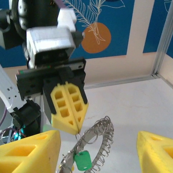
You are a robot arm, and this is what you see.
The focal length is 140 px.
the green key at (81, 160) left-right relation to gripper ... left
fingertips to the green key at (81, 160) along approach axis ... 2.0 in
